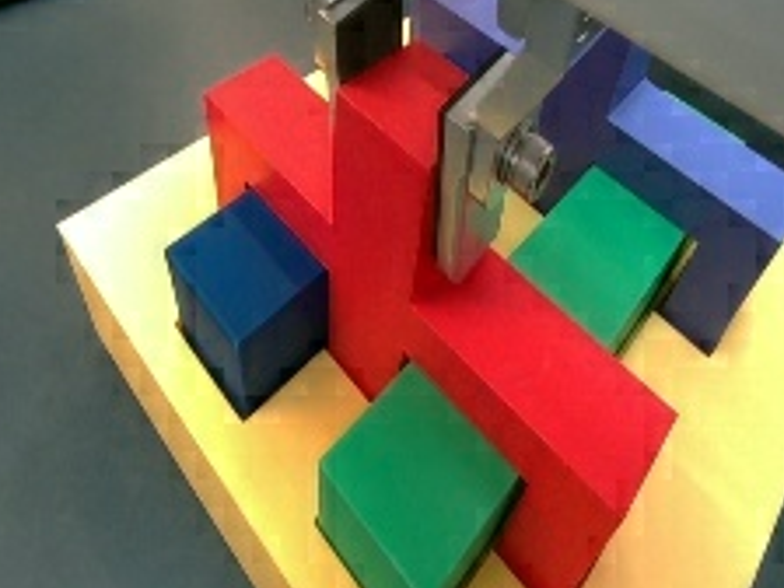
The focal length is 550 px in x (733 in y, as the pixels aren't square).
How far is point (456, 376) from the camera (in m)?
0.14
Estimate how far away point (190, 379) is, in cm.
17.5
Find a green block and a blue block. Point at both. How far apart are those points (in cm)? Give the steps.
Green block: pixel (411, 495), depth ≈ 13.4 cm
Blue block: pixel (253, 302), depth ≈ 15.8 cm
Offset across the image ≈ 5.7 cm
Depth offset = 15.8 − 13.4 = 2.4 cm
Straight-line distance = √(offset across the image² + depth offset²) = √(5.7² + 2.4²) = 6.2 cm
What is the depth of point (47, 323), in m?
0.24
